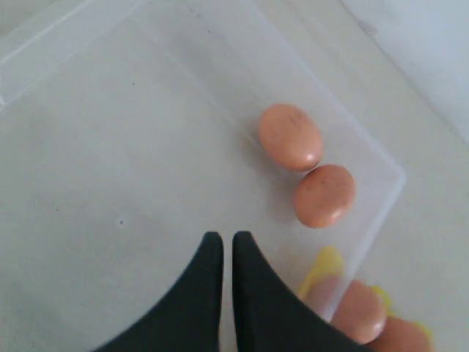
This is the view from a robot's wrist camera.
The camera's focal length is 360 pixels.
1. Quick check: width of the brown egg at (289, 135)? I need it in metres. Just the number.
0.055
